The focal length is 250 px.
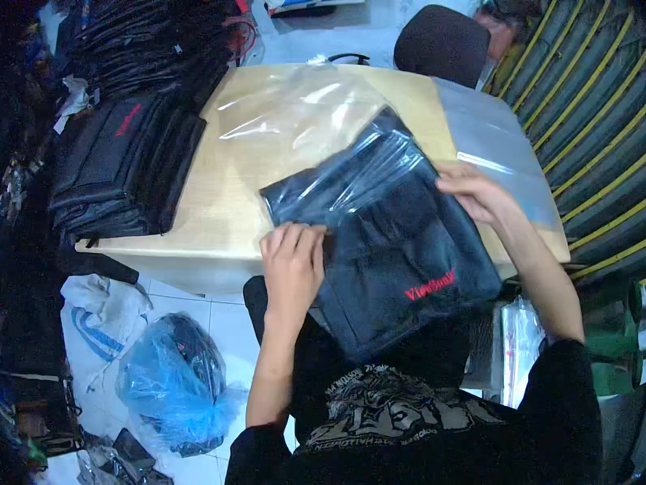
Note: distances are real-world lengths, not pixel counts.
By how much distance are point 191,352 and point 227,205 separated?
80.9cm

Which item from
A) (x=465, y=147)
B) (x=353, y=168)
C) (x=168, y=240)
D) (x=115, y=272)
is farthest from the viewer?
(x=115, y=272)

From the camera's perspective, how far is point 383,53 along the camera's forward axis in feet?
3.25

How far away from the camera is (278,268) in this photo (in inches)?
11.78

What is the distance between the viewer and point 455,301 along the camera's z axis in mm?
306

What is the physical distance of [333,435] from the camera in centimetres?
20.8

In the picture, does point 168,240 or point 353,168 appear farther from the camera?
point 168,240

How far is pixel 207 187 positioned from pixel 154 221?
11.7 cm

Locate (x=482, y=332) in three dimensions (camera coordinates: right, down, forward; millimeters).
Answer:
(472, 266, 592)

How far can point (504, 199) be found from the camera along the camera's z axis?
25.5 cm

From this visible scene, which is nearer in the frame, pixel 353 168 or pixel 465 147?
pixel 353 168

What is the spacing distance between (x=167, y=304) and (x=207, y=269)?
12.18 inches

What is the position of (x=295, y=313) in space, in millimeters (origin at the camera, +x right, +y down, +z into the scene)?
(-36, 89, 304)

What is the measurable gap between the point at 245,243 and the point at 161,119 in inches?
11.59

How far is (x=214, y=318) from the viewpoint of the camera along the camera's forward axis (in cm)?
106.6

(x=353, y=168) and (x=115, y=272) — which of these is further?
(x=115, y=272)

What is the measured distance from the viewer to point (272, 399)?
0.30 metres

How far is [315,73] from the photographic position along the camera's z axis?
44.6cm

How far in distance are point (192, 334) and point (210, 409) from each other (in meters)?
0.35

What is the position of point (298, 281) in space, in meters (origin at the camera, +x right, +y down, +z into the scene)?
(-0.029, 0.046, 0.294)

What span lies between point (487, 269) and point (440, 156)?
0.28 meters

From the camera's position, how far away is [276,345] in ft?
0.99

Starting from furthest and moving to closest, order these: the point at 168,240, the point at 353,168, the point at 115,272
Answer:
the point at 115,272 → the point at 168,240 → the point at 353,168
